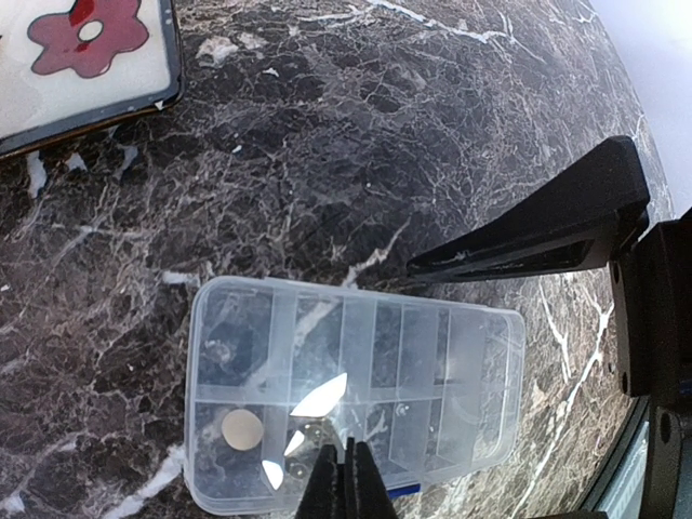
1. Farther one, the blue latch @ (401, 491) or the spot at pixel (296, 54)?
the spot at pixel (296, 54)
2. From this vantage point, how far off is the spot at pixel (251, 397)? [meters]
0.11 meters
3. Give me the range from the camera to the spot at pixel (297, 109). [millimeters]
127 millimeters
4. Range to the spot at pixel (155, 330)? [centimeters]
10 centimeters
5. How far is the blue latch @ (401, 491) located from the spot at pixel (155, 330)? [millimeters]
93 millimeters
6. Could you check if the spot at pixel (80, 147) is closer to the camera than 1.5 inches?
nope
